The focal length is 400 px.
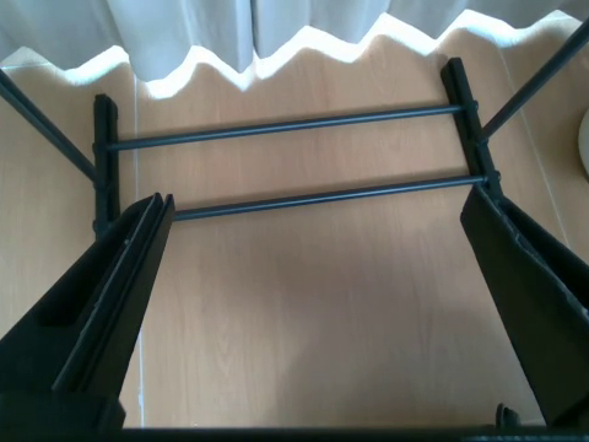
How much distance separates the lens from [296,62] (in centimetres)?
92.2

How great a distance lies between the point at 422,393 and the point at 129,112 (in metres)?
0.811

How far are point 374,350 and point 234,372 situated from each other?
25.1 centimetres

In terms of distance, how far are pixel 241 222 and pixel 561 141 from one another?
0.706 meters

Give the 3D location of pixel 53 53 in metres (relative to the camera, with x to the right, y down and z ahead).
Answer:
(-0.496, -0.344, 0.811)

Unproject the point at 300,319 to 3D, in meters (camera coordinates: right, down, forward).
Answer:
(0.009, 0.179, 0.738)

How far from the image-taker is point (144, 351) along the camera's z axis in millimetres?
714

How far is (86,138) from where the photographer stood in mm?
844

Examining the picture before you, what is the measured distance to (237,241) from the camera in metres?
0.784

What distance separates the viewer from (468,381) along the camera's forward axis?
0.712m

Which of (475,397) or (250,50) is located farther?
(250,50)

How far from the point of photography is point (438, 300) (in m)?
0.757

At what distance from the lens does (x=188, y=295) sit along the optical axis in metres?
0.749

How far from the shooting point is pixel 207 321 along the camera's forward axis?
2.408 ft

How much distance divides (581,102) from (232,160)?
30.94 inches

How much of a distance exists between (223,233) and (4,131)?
537mm

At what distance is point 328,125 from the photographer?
2.852 ft

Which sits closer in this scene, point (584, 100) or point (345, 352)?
point (345, 352)

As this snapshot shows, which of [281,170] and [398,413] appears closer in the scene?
[398,413]

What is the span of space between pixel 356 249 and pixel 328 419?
30.5 centimetres

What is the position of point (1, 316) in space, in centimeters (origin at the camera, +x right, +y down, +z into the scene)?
(-54.3, 17.6, 73.1)
